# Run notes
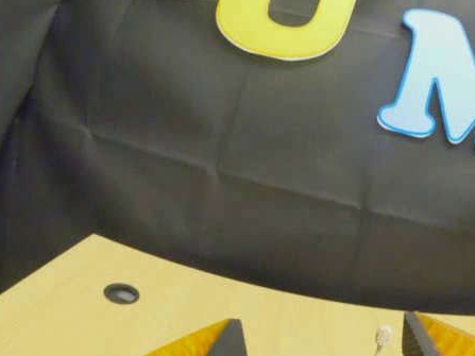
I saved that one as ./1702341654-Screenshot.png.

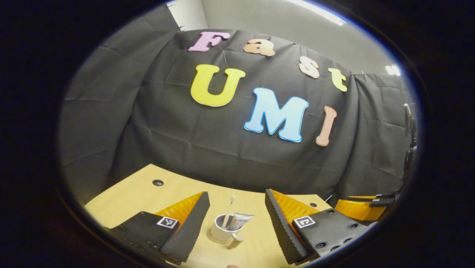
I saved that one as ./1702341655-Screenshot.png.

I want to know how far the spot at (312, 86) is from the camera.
about 77.3 centimeters
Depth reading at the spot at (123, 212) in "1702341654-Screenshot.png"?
about 86.7 centimeters
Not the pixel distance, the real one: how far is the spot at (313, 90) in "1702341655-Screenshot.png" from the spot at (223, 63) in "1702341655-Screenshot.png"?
about 74.4 centimeters
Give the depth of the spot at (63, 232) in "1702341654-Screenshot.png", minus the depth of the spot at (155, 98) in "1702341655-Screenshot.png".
19.0 centimeters
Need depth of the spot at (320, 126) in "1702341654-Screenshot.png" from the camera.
about 71.7 centimeters
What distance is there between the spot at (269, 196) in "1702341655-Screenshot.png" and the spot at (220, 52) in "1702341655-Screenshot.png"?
about 103.7 centimeters
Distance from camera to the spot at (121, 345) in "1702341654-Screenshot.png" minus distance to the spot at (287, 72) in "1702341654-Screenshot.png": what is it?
about -31.7 centimeters
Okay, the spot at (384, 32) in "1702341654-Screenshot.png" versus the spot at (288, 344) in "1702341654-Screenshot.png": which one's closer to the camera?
the spot at (288, 344) in "1702341654-Screenshot.png"
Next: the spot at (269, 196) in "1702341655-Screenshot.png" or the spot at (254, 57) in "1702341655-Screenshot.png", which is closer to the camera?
the spot at (269, 196) in "1702341655-Screenshot.png"
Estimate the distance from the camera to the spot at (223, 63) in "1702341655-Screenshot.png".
about 75.1 centimeters
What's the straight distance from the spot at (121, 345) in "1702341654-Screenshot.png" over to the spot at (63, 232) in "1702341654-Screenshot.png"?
about 66.1 centimeters
